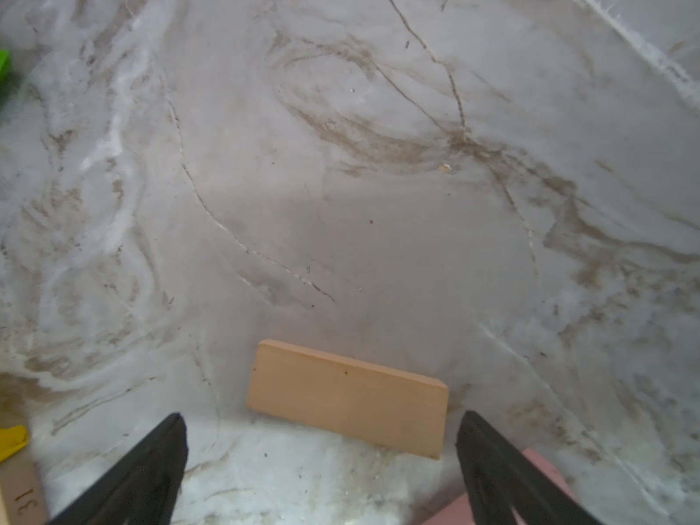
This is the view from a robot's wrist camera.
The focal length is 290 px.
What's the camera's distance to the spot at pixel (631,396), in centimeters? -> 12.6 cm
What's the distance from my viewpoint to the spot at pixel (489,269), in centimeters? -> 13.4 cm
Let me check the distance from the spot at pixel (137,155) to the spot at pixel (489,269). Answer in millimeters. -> 180 mm
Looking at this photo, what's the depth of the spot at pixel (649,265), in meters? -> 0.134 m
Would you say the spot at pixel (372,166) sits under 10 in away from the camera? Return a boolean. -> True
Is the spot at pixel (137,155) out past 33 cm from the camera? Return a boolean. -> False
